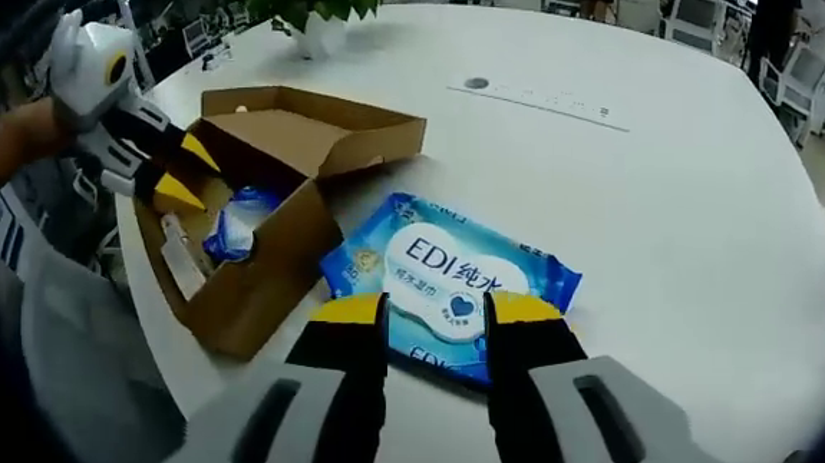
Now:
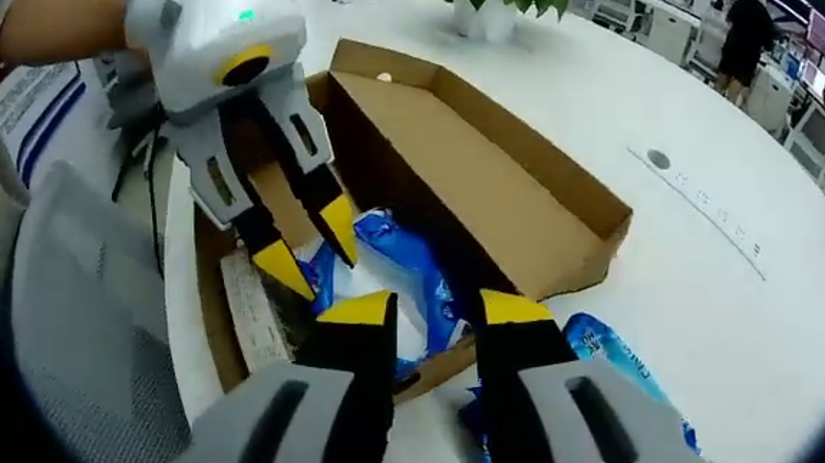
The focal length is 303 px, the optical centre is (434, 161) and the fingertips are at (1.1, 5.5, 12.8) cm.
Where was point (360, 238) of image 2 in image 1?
[235, 202]
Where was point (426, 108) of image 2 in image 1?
[273, 117]
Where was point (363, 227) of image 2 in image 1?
[238, 196]
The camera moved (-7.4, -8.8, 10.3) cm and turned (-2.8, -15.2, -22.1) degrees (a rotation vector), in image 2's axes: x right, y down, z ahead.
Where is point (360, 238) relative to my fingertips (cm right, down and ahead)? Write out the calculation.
In image 1: (235, 202)
Lens distortion: too large to triangulate
Depth ~ 20.2 cm
Right of the camera ~ -5.1 cm
Down from the camera ~ 5.4 cm
Offset = (right, down, depth) - fingertips = (-5.1, 5.4, 20.2) - (1.1, 5.5, 12.8) = (-6.2, -0.1, 7.4) cm
Between the fingers? no
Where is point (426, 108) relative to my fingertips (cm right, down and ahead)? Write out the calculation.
In image 1: (273, 117)
Lens distortion: too large to triangulate
Depth ~ 33.5 cm
Right of the camera = (x - centre x) * depth / focal length = (426 - 434) * 33.5 / 303 = -0.9 cm
Down from the camera = (y - centre y) * depth / focal length = (108 - 161) * 33.5 / 303 = -5.9 cm
Offset = (right, down, depth) - fingertips = (-0.9, -5.9, 33.5) - (1.1, 5.5, 12.8) = (-2.0, -11.4, 20.7) cm
Between the fingers? no
